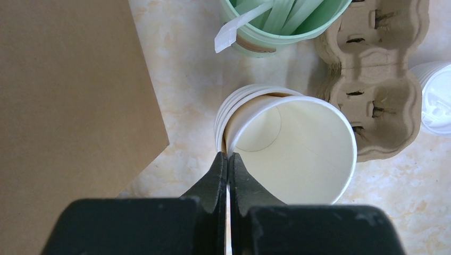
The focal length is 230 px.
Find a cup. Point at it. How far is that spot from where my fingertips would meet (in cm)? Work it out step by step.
Where the fingertips would meet: at (229, 157), depth ≈ 14.9 cm
Cup: at (289, 133), depth ≈ 20.8 cm
Forward = object depth − fingertip depth = 20.8 − 14.9 = 5.9 cm
Right of the fingertips ≈ 5.4 cm
Down from the fingertips ≈ -1.4 cm
Straight-line distance = √(forward² + right² + down²) = √(5.9² + 5.4² + (-1.4)²) = 8.1 cm
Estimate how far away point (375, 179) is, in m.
0.357
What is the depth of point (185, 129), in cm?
33.8
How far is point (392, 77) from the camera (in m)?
0.249
